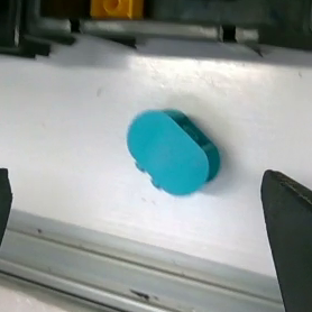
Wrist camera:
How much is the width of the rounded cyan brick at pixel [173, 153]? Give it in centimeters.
6.3cm.
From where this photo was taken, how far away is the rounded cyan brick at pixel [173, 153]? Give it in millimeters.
283mm.
